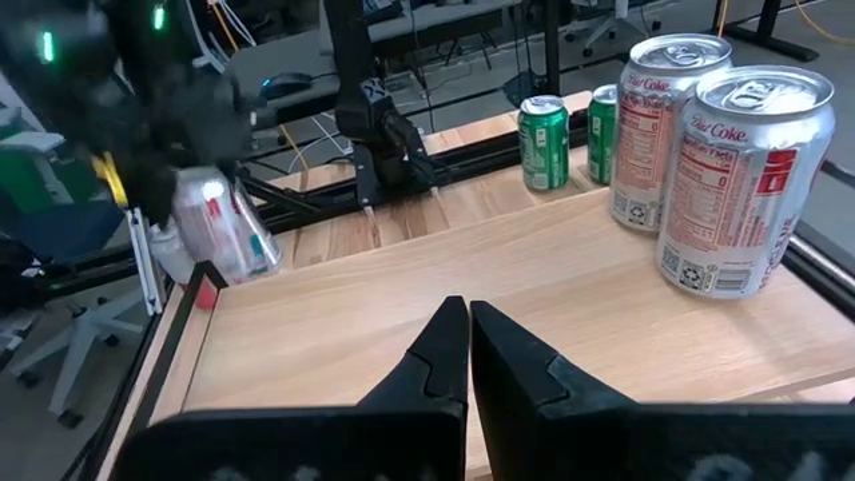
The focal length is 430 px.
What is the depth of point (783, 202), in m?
0.21
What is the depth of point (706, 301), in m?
0.27
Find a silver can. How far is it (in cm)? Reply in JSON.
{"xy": [227, 239], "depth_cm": 51.0}
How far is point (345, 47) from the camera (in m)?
0.55
